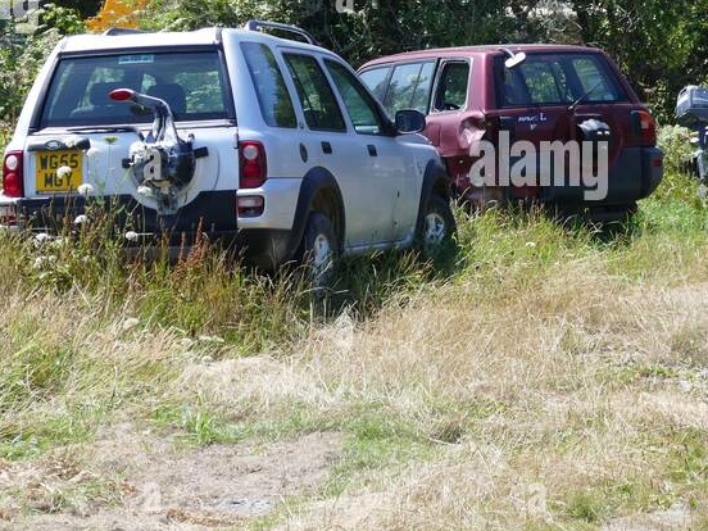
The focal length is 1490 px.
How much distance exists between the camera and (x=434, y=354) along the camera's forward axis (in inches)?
314

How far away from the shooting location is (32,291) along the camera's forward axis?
8289mm

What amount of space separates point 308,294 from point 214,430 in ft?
7.04

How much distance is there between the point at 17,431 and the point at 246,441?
3.31ft

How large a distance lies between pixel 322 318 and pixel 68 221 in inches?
62.4

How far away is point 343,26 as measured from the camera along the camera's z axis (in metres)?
18.5

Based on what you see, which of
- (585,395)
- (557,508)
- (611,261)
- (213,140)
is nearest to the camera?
(557,508)

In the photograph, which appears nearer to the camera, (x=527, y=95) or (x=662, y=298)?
(x=662, y=298)

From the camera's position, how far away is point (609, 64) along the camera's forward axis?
1315cm

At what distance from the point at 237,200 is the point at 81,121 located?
1.09 meters

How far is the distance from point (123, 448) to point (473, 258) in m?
4.87

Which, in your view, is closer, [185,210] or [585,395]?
[585,395]

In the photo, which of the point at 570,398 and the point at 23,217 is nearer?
the point at 570,398

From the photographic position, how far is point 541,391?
24.6 feet

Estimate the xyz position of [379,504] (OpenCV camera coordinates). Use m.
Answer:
(0.10, 0.90, 5.67)

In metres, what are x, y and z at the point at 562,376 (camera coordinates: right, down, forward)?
(1.09, 0.58, 7.74)

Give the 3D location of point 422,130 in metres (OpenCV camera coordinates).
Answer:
(0.54, -1.08, 11.83)

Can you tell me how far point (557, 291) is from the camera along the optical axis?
384 inches

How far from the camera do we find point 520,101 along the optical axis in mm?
12407

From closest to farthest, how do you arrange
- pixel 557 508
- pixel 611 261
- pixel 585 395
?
pixel 557 508 → pixel 585 395 → pixel 611 261

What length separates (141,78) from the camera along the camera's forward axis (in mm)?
9057

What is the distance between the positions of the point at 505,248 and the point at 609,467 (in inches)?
209

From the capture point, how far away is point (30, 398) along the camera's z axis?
7249 mm
